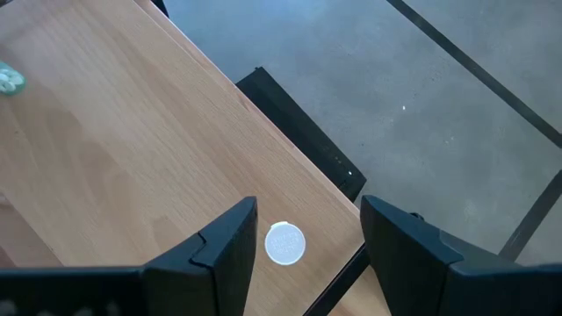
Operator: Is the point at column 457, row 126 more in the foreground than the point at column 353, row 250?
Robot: nope
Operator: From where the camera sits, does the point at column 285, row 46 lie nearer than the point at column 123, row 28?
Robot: nope
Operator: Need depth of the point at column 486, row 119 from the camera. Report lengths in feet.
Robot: I'd estimate 4.8 feet.
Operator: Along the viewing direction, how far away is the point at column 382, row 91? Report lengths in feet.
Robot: The depth is 4.7 feet.
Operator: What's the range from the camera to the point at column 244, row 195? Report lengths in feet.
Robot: That's 0.8 feet.
